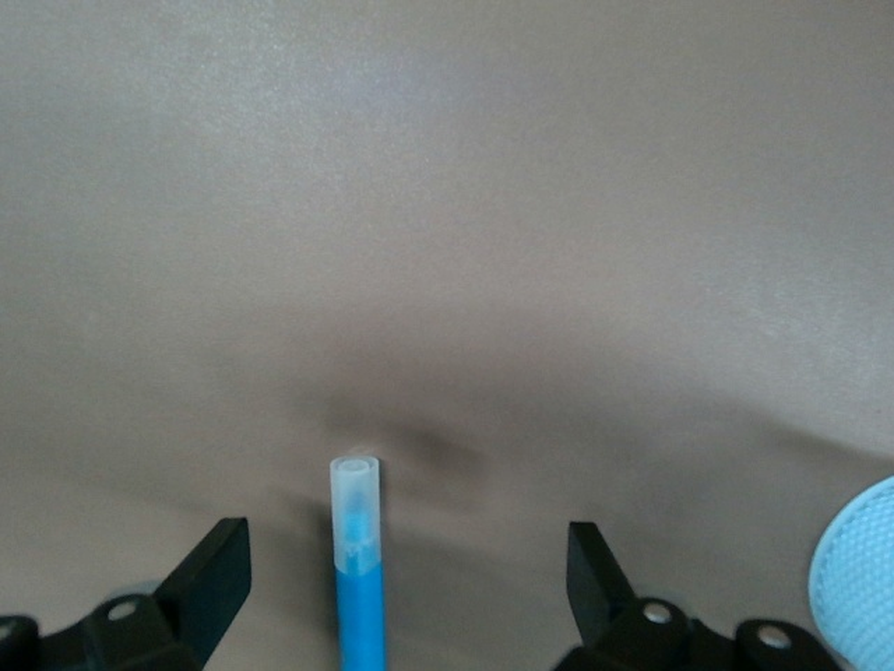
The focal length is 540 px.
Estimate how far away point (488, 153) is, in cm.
16.2
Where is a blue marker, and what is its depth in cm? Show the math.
Pixel: (355, 474)
Edges: (336, 565), (380, 563)
Apparent size = √((380 - 336)² + (565 - 563)²) = 44 px
Physical size ≈ 1.4 cm
Depth = focal length · physical size / apparent size = 540 · 1.4 / 44 = 17.2 cm
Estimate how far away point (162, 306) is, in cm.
16.6
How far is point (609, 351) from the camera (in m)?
0.174
